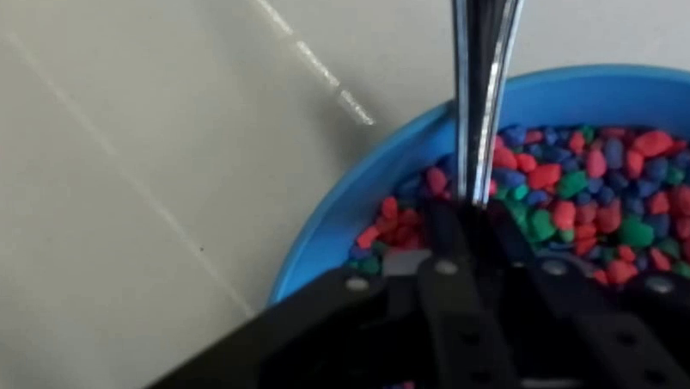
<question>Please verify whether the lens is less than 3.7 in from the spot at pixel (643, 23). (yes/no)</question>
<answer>No.</answer>
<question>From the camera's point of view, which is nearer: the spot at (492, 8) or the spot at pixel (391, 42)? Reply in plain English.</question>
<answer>I'd say the spot at (492, 8).</answer>
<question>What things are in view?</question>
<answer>A blue bowl, colorful pebbles, a shiny metal handle, a black gripper and a pale surface</answer>
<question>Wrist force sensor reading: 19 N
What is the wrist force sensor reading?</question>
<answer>19 N</answer>
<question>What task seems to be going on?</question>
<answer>Scooping or stirring with a metal utensil</answer>
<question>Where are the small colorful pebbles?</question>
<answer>The small colorful pebbles are in the blue bowl.</answer>
